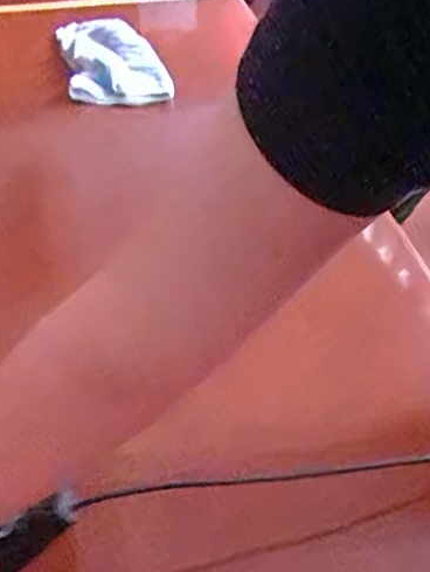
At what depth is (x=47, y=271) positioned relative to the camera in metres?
1.047

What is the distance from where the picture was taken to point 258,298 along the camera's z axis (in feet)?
3.874

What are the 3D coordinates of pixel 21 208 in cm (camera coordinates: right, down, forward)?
(-29.5, -11.6, 105.2)

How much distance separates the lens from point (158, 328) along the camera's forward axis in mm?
1119

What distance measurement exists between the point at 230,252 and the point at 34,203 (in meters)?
0.334

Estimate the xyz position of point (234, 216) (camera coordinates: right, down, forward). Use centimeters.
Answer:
(3.2, -11.4, 117.4)

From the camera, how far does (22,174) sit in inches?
41.49

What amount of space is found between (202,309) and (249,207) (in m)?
0.194

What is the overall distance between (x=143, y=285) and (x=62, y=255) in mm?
138

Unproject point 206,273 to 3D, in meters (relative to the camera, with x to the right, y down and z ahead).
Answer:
(-0.015, -0.019, 1.158)

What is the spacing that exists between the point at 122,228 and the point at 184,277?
0.131 metres

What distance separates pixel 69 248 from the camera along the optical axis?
3.459ft

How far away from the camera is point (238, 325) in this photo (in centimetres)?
116.6

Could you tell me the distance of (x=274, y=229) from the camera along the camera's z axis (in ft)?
3.949

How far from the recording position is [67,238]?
1054mm

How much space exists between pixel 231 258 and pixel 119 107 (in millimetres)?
301

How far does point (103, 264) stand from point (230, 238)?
228mm

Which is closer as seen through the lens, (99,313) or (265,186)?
(99,313)

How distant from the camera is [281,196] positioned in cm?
120.6
